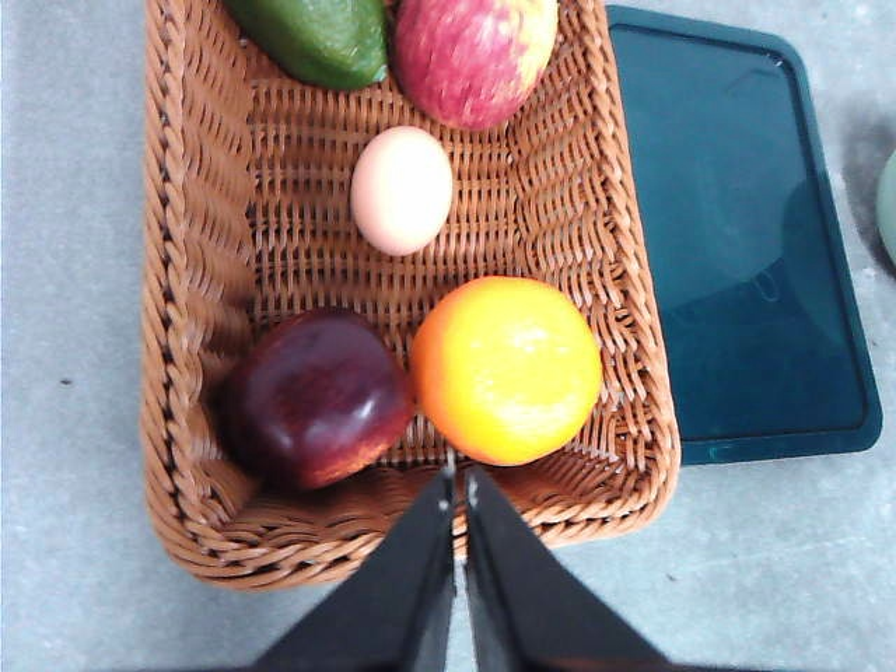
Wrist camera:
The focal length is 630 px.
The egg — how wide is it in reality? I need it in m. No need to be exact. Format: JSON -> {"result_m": 0.04}
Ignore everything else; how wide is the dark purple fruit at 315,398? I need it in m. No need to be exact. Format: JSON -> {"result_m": 0.06}
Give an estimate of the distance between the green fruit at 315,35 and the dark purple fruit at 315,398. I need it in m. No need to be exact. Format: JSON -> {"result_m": 0.16}
